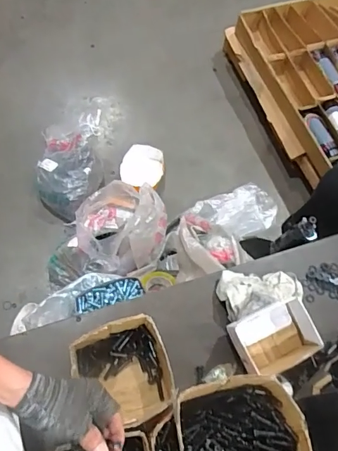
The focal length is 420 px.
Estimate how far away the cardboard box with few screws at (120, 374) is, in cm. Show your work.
Edges: (102, 325), (148, 420)
Physical size ≈ 16.5 cm
Size in the image = √((148 - 102)² + (420 - 325)²) = 106 px
Distance from the camera = focal length × physical size / size in the image = 420 × 16.5 / 106 = 65.4 cm
